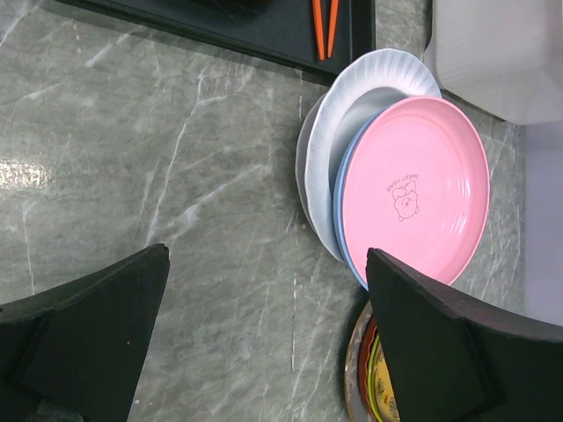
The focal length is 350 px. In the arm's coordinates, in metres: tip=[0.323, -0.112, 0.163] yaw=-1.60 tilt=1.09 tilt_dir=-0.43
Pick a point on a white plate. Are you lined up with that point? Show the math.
White plate: pixel (388, 75)
Going straight down, the gripper lands at: (160, 246)
Offset right in the picture ≈ 0.171 m
Offset up in the picture ≈ 0.157 m
Picture right, in the arm's axes = (cos(yaw), sin(yaw)) = (cos(-1.60), sin(-1.60)) = (-0.029, -1.000)
Picture up, in the arm's axes = (-sin(yaw), cos(yaw)) = (1.000, -0.029)
Move = offset right × picture right + offset up × picture up = 0.171 × (-0.029, -1.000) + 0.157 × (1.000, -0.029) = (0.152, -0.176) m
Goal = tip + move = (0.323, -0.112) + (0.152, -0.176) = (0.475, -0.288) m
Distance to move = √(0.152² + (-0.176)²) = 0.233 m
Lined up (within 0.02 m)? 0.233 ≥ 0.02, so no
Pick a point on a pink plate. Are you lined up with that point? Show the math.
Pink plate: pixel (415, 198)
Going straight down, the gripper lands at: (160, 246)
Offset right in the picture ≈ 0.237 m
Offset up in the picture ≈ 0.051 m
Picture right, in the arm's axes = (cos(yaw), sin(yaw)) = (cos(-1.60), sin(-1.60)) = (-0.029, -1.000)
Picture up, in the arm's axes = (-sin(yaw), cos(yaw)) = (1.000, -0.029)
Move = offset right × picture right + offset up × picture up = 0.237 × (-0.029, -1.000) + 0.051 × (1.000, -0.029) = (0.044, -0.238) m
Goal = tip + move = (0.323, -0.112) + (0.044, -0.238) = (0.367, -0.350) m
Distance to move = √(0.044² + (-0.238)²) = 0.242 m
Lined up (within 0.02 m)? 0.242 ≥ 0.02, so no
